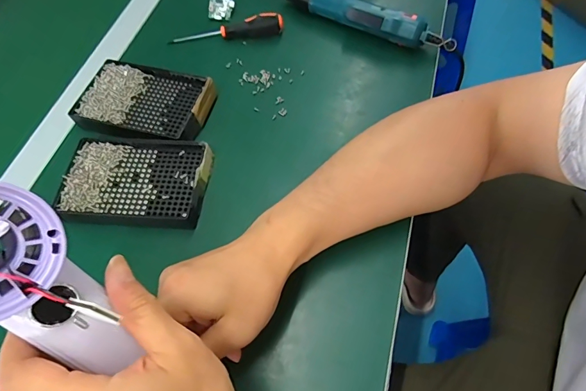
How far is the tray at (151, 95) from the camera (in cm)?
42.5
